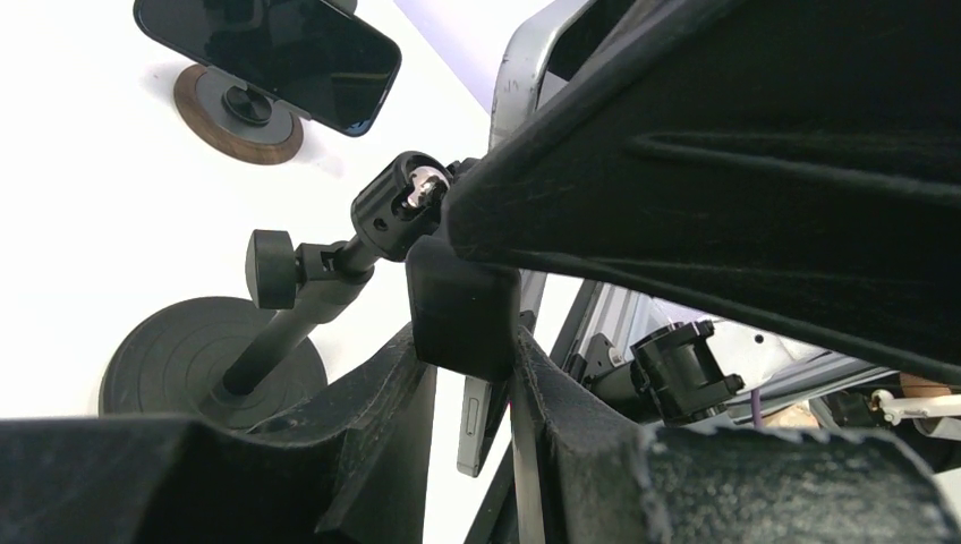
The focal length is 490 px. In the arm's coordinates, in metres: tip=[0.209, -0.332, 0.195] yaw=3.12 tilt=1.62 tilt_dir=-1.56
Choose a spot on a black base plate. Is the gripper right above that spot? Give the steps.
Black base plate: pixel (175, 356)
Where the gripper would land: (245, 491)
Offset right in the picture ~ -0.059 m
Offset up in the picture ~ 0.050 m
Picture right, in the arm's axes = (cos(yaw), sin(yaw)) = (cos(3.12), sin(3.12)) = (-1.000, 0.022)
Picture up, in the arm's axes = (-sin(yaw), cos(yaw)) = (-0.022, -1.000)
Move = offset right * picture right + offset up * picture up = -0.059 * (-1.000, 0.022) + 0.050 * (-0.022, -1.000) = (0.058, -0.051) m
New position = tip + move = (0.209, -0.332) + (0.058, -0.051) = (0.267, -0.383) m
Length of the move = sqrt(0.058**2 + (-0.051)**2) = 0.077 m
Lined up (within 0.02 m)? 0.077 >= 0.02, so no
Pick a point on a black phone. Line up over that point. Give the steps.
Black phone: pixel (308, 56)
Where the gripper would land: (245, 491)
Offset right in the picture ~ -0.076 m (measured parallel to the ground, though from here the point appears right of the landing spot)
Offset up in the picture ~ 0.237 m
Picture right, in the arm's axes = (cos(yaw), sin(yaw)) = (cos(3.12), sin(3.12)) = (-1.000, 0.022)
Picture up, in the arm's axes = (-sin(yaw), cos(yaw)) = (-0.022, -1.000)
Move = offset right * picture right + offset up * picture up = -0.076 * (-1.000, 0.022) + 0.237 * (-0.022, -1.000) = (0.071, -0.239) m
New position = tip + move = (0.209, -0.332) + (0.071, -0.239) = (0.280, -0.571) m
Length of the move = sqrt(0.071**2 + (-0.239)**2) = 0.249 m
Already lined up (within 0.02 m)? 0.249 >= 0.02, so no
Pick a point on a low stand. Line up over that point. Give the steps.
Low stand: pixel (231, 116)
Where the gripper would land: (245, 491)
Offset right in the picture ~ -0.099 m
Offset up in the picture ~ 0.240 m
Picture right, in the arm's axes = (cos(yaw), sin(yaw)) = (cos(3.12), sin(3.12)) = (-1.000, 0.022)
Picture up, in the arm's axes = (-sin(yaw), cos(yaw)) = (-0.022, -1.000)
Move = offset right * picture right + offset up * picture up = -0.099 * (-1.000, 0.022) + 0.240 * (-0.022, -1.000) = (0.094, -0.242) m
New position = tip + move = (0.209, -0.332) + (0.094, -0.242) = (0.303, -0.574) m
Length of the move = sqrt(0.094**2 + (-0.242)**2) = 0.260 m
Already lined up (within 0.02 m)? 0.260 >= 0.02, so no
